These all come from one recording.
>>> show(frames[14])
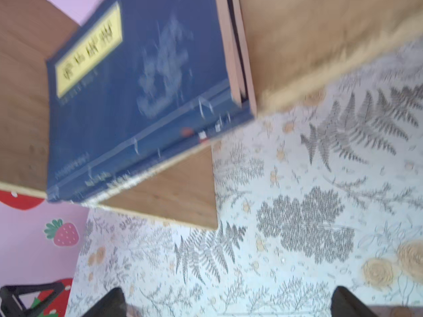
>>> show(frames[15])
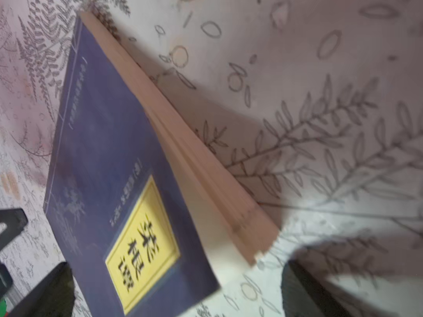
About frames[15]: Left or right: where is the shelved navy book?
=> left
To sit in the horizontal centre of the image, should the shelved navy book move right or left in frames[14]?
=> right
